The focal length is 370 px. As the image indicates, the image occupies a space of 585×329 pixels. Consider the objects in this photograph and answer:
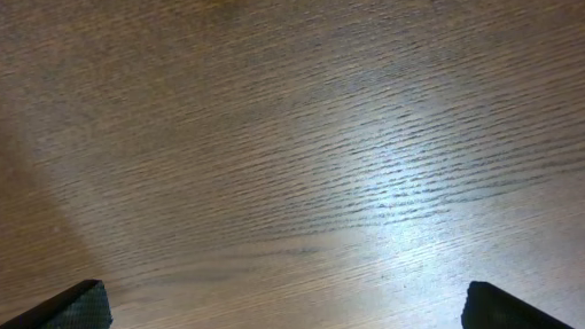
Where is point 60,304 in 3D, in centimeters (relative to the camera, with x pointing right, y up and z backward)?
(-4.9, -2.9, -7.6)

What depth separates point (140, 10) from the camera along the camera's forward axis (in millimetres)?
134

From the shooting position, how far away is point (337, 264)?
21.5cm

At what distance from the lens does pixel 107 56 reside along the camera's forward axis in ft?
0.46

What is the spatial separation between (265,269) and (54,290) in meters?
0.11

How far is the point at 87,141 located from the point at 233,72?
0.07 m

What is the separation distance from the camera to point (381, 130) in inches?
6.88

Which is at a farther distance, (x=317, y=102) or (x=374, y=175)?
(x=374, y=175)

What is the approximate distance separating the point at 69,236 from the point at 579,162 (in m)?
0.27

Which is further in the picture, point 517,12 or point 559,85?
point 559,85

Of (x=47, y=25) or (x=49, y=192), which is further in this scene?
(x=49, y=192)

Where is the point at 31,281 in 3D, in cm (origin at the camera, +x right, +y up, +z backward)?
(-13.6, -6.1, -18.8)

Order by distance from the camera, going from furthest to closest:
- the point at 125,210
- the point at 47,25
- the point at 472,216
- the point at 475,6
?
the point at 472,216 → the point at 125,210 → the point at 475,6 → the point at 47,25

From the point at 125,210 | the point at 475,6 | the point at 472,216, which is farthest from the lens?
the point at 472,216

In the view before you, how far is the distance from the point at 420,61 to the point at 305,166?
69mm

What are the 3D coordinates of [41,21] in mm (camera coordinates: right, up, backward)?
(-90, 52, -130)

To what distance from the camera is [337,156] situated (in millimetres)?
178

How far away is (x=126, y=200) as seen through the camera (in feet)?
0.57

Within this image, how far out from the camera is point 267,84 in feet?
0.51

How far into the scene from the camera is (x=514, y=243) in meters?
0.23

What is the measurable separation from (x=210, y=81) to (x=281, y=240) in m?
0.09

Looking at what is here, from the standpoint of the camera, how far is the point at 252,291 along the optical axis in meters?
0.22

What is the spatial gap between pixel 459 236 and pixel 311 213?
0.09m
